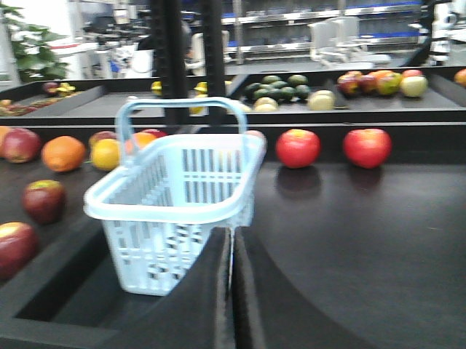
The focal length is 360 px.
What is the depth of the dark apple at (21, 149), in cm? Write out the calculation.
Actual span ≈ 9.6 cm
Edge pixels: (21, 128), (21, 162)
Span in pixels = 162 - 128 = 34 px
Depth = focal length · actual span / span in pixels = 360 · 9.6 / 34 = 101.6 cm
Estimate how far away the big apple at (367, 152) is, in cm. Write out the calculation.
Actual span ≈ 8.9 cm
Edge pixels: (367, 129), (367, 168)
Span in pixels = 168 - 129 = 39 px
Depth = focal length · actual span / span in pixels = 360 · 8.9 / 39 = 82.2 cm
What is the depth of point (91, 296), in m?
0.491
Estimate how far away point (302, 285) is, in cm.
48.8
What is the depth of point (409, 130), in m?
0.881
